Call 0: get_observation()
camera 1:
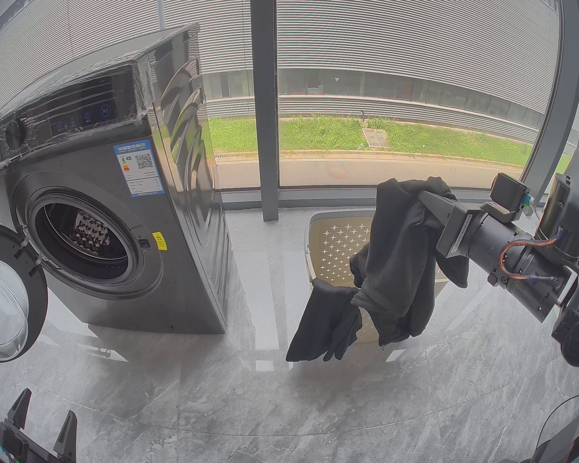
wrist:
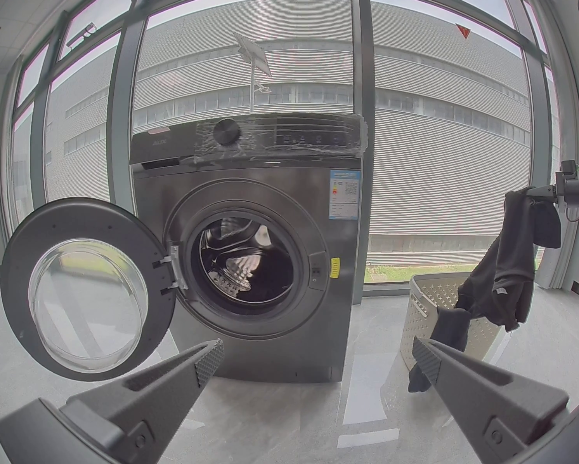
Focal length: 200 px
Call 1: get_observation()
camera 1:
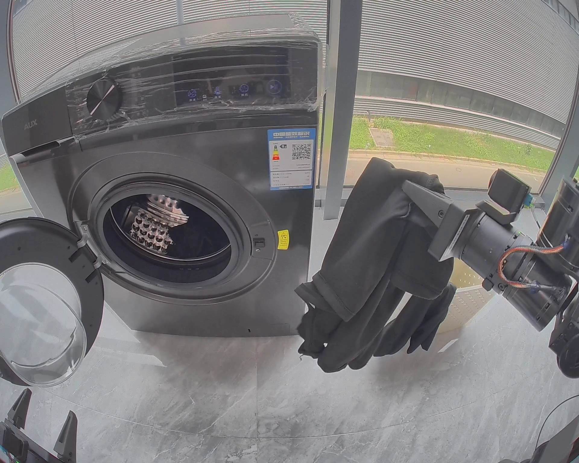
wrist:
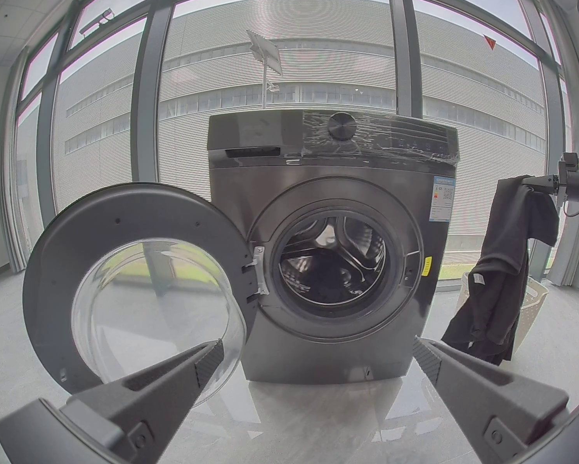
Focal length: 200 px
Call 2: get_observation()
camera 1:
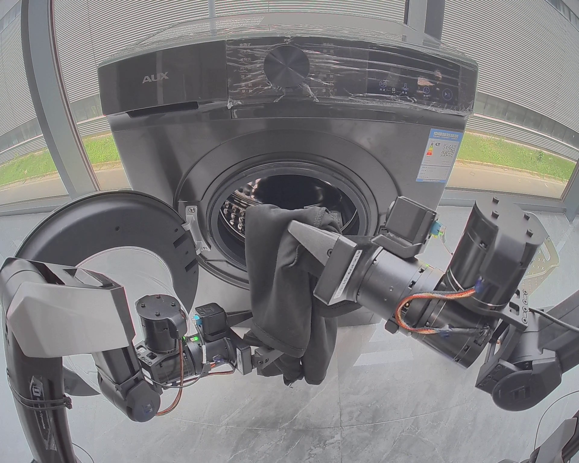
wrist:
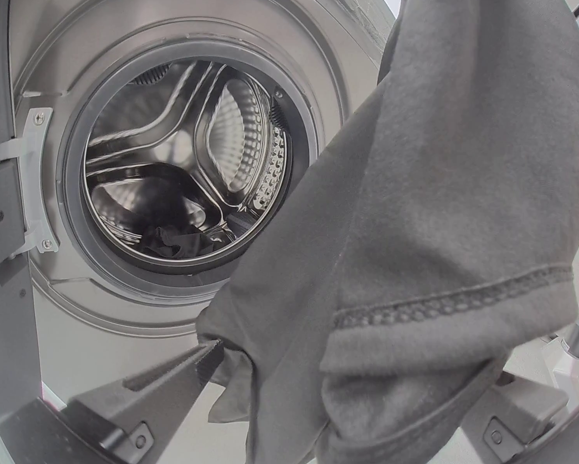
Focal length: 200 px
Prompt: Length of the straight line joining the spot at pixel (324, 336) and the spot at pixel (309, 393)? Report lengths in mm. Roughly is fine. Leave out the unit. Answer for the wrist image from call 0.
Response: 259

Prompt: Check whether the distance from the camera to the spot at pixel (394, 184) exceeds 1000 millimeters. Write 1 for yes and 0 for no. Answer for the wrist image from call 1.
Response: 0

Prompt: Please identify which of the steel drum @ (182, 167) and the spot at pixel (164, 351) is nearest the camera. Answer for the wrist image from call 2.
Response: spot at pixel (164, 351)

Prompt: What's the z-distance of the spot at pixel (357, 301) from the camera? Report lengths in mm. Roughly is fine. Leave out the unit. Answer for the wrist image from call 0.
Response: 1079

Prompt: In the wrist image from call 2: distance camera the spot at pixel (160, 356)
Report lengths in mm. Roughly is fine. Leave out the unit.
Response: 263

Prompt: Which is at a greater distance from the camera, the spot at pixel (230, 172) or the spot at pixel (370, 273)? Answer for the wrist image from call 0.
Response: spot at pixel (370, 273)

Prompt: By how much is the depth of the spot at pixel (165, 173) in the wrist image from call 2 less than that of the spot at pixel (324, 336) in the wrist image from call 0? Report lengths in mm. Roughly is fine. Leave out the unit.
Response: 116

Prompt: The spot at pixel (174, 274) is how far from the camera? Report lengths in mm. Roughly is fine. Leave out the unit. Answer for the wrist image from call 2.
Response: 279

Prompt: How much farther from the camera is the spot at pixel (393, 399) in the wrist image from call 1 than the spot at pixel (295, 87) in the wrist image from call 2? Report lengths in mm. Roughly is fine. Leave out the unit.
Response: 286

